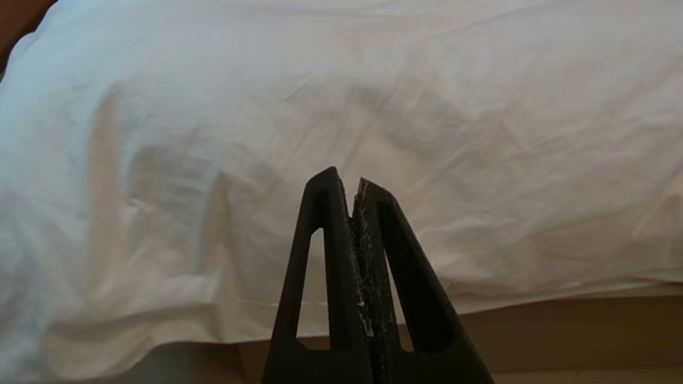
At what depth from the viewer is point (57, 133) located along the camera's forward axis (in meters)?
0.443

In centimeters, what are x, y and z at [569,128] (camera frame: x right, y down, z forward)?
(18.8, -5.2, 43.7)

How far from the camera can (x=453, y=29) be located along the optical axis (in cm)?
47.6

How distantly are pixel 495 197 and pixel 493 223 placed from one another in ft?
0.076

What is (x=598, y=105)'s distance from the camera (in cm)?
44.0

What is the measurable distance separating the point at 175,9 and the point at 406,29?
22.0 centimetres

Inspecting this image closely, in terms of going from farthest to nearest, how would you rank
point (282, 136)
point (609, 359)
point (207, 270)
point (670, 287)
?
point (609, 359)
point (670, 287)
point (207, 270)
point (282, 136)

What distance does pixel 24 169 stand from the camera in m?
0.444

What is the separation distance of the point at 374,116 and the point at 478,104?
85 mm

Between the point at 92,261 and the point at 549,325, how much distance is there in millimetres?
651

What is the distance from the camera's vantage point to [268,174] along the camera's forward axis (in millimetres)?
422

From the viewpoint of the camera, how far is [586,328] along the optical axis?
30.71 inches

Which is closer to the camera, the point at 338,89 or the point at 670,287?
the point at 338,89

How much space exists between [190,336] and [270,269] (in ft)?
0.367

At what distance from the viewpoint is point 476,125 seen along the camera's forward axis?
0.431m

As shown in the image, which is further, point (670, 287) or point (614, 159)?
point (670, 287)

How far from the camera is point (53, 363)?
1.450 ft

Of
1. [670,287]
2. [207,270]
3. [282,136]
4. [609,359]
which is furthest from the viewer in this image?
[609,359]

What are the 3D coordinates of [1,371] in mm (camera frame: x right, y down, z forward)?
(-325, 172, 465)

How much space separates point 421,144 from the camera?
1.429 ft

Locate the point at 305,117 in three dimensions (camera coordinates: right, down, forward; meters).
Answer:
(-0.030, -0.061, 0.426)

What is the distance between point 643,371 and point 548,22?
0.697 m

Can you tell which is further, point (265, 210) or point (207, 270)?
point (207, 270)
